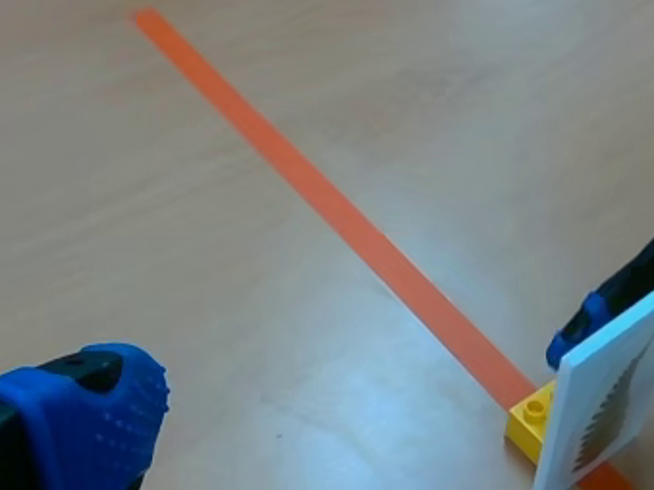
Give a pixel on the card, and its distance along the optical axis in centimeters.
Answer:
[614, 384], 25.4 centimeters

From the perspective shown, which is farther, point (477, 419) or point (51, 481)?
point (477, 419)

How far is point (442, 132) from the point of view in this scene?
46.1cm

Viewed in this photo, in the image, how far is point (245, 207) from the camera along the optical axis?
1.402 ft

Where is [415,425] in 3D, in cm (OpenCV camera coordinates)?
(4.0, 8.1, 33.1)

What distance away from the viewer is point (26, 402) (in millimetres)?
86

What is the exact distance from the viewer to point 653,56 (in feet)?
1.649

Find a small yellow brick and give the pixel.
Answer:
[531,427]

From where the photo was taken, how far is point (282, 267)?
1.303 ft

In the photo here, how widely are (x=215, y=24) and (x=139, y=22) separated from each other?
5.2cm

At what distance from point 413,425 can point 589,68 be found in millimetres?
288

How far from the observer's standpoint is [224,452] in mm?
328

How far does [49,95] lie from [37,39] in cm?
6.3

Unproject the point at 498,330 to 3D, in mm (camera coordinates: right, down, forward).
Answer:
(84, 42, 363)

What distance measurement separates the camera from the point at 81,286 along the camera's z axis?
1.300 ft

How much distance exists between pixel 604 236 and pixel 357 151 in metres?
0.149

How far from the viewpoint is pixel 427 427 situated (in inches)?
13.00

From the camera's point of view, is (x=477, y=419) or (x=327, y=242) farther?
(x=327, y=242)

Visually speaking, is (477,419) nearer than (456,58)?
Yes
